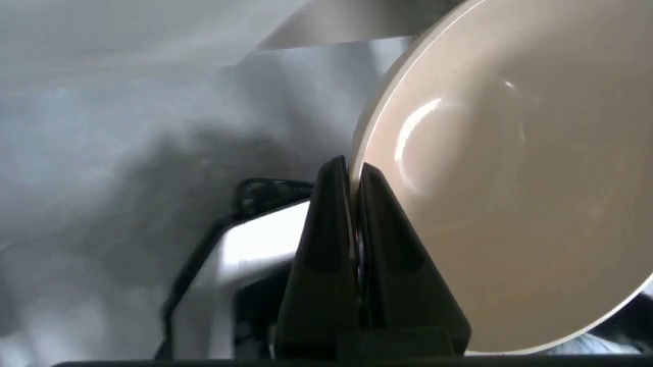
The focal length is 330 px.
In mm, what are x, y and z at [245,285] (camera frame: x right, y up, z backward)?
(-122, -147, -496)

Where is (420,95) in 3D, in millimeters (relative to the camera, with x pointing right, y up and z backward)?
(40, 39, -139)

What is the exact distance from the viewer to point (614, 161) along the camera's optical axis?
6.26 inches

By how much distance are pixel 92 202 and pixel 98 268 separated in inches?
5.02

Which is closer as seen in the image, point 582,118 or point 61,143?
point 582,118

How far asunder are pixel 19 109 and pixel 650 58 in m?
0.722

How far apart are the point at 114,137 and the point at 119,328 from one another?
382mm

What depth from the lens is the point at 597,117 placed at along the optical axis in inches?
6.06

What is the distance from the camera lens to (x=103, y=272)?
615mm

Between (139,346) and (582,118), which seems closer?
(582,118)

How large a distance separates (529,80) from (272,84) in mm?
613

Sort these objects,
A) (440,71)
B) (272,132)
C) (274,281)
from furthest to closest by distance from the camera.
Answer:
(272,132)
(274,281)
(440,71)

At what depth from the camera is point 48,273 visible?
569 millimetres

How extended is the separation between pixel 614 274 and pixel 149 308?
75.1 centimetres

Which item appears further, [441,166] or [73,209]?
[73,209]

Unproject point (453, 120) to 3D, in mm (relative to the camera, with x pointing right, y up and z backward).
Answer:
(58, 31, -152)

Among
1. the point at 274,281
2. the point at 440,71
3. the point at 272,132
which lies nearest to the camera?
the point at 440,71

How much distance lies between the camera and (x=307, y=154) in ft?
2.526

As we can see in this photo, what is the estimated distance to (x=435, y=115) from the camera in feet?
0.488

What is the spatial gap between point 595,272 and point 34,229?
0.734 m

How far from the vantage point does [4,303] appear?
0.538 meters

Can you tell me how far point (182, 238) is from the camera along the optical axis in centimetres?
67.3

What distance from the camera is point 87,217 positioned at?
0.582 metres
